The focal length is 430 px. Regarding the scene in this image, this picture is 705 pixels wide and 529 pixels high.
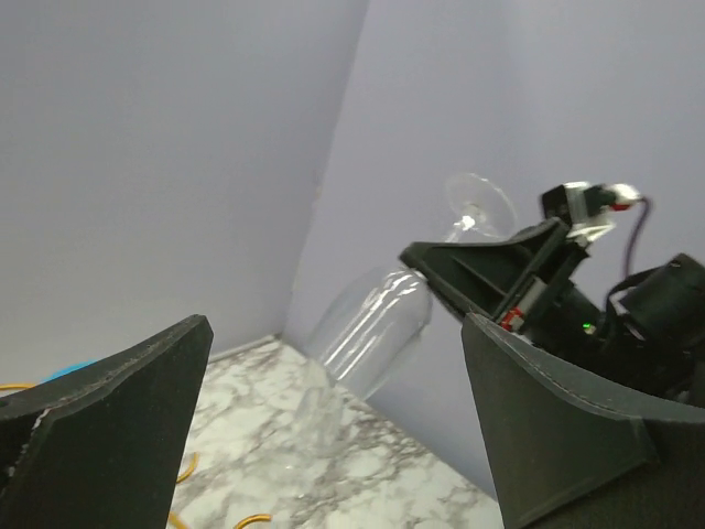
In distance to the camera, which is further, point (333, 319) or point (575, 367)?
point (333, 319)

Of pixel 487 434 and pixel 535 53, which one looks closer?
pixel 487 434

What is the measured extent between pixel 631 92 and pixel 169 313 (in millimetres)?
827

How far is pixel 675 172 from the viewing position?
23.33 inches

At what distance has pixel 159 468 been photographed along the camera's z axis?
11.0 cm

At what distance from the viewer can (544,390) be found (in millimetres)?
87

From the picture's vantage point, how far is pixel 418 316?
29.9cm

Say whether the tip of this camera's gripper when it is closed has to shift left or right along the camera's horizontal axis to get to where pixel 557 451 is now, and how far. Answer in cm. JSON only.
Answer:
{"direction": "right", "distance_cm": 4.5}

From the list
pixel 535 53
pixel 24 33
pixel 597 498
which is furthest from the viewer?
pixel 535 53

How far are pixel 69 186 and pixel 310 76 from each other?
0.45 meters

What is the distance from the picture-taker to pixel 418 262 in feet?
1.05

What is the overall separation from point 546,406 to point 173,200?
0.70 meters

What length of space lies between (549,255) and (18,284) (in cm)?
64.1

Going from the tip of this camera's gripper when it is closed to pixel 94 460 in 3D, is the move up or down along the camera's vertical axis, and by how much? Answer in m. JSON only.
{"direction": "down", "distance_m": 0.018}

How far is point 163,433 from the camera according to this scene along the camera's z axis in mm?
112

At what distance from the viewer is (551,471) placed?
84 millimetres

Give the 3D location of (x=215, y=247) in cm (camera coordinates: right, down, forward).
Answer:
(-26.3, -4.2, 80.6)

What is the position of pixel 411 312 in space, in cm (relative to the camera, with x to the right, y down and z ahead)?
(3.8, 2.9, 29.7)

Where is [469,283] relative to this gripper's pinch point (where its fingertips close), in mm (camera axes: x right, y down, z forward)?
(91, -9, 173)

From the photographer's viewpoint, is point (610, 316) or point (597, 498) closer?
point (597, 498)

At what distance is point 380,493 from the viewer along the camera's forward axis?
717 mm

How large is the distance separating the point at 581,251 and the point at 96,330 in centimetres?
70.0

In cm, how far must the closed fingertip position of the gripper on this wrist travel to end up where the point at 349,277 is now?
81.0

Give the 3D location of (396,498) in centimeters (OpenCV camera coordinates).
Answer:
(6.6, 38.2, 71.7)

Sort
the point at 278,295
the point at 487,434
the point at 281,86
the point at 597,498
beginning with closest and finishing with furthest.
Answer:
1. the point at 597,498
2. the point at 487,434
3. the point at 281,86
4. the point at 278,295

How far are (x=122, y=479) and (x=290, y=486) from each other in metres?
0.66

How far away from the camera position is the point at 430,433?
89.0cm
